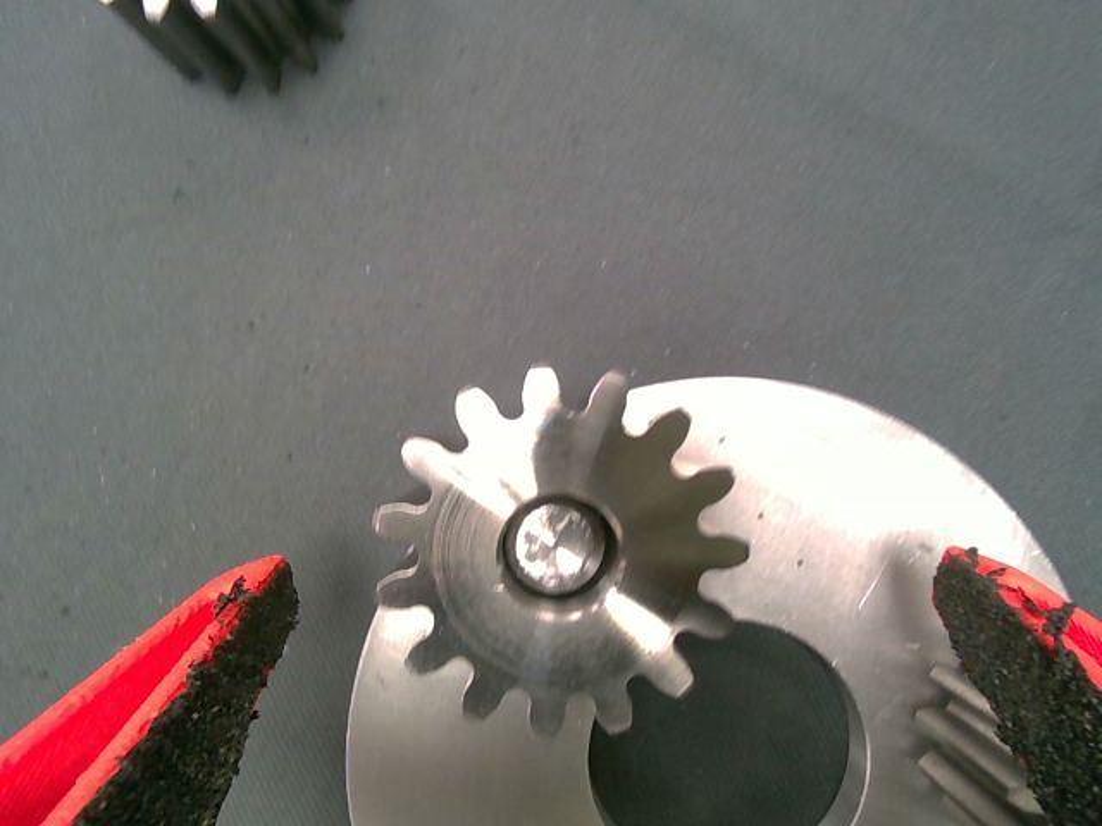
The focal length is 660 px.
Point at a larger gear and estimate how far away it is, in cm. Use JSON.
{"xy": [563, 554], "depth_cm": 9.2}
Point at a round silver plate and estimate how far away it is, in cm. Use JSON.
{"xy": [848, 503], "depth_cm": 11.8}
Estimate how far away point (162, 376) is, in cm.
12.6
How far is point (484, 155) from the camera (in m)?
0.13
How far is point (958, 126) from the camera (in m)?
0.13
